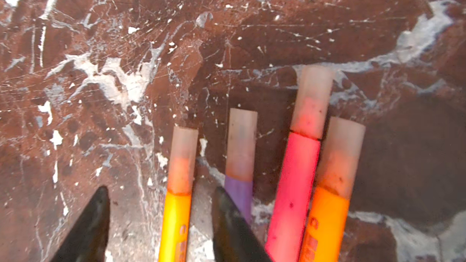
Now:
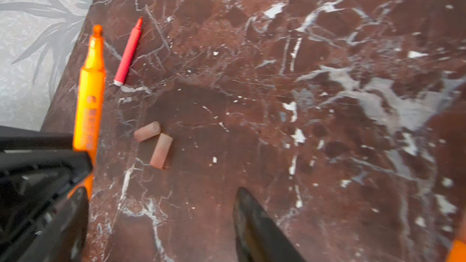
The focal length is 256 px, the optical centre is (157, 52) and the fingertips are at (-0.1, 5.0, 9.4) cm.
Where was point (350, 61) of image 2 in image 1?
[88, 45]
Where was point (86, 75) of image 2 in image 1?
out of view
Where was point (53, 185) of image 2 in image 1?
out of view
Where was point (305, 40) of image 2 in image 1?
[49, 28]
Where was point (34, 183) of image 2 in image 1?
out of view
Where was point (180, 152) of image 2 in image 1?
out of view
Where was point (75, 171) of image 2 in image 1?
out of view
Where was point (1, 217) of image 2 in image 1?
out of view
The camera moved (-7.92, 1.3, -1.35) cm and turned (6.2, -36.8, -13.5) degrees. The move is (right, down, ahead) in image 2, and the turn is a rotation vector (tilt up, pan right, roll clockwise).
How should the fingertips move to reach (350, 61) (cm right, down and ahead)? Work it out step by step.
Same point in image 1: (88, 45)
Lens distortion: small
Without the rotation = (88, 45) rotated by (-6.2, 36.8, 13.5) degrees = (258, 78)
Parallax in x = 258 − 350 = -92 px
Pixels from centre = 258 − 157 = 101 px
Depth = (focal length × move right − pixels from centre × move ahead) ÷ parallax = (256 × (-7.92) − 101 × (-1.35)) ÷ (-92) = (-2027.52 − (-136.35)) ÷ (-92) = -1891.17 ÷ (-92) = 20.6 cm
Right of the camera = (x − centre x) × depth ÷ focal length = (350 − 157) × 20.6 ÷ 256 = 15.5 cm
Down from the camera = (y − centre y) × depth ÷ focal length = (61 − 52) × 20.6 ÷ 256 = 0.7 cm
Offset = (right, down, depth) − fingertips = (15.5, 0.7, 20.6) − (-0.1, 5.0, 9.4) = (15.6, -4.3, 11.2) cm
Would closing now pinch that exact spot? no
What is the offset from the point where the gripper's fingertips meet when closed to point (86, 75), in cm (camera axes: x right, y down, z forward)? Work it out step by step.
Same point in image 1: out of view, so can't triangulate
Depth ≈ 15.8 cm
Right of the camera = (x − centre x) × depth ÷ focal length = (86 − 157) × 15.8 ÷ 256 = -4.4 cm
Down from the camera = (y − centre y) × depth ÷ focal length = (75 − 52) × 15.8 ÷ 256 = 1.4 cm
Offset = (right, down, depth) − fingertips = (-4.4, 1.4, 15.8) − (-0.1, 5.0, 9.4) = (-4.3, -3.6, 6.4) cm
Would closing now pinch that exact spot? no
